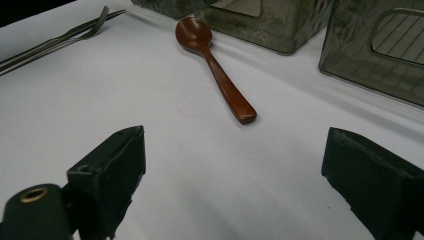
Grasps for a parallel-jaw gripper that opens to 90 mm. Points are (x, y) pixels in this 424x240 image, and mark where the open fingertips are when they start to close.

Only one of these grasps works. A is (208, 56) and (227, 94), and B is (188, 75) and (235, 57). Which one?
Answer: B

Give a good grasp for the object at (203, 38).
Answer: [[198, 73], [227, 61]]

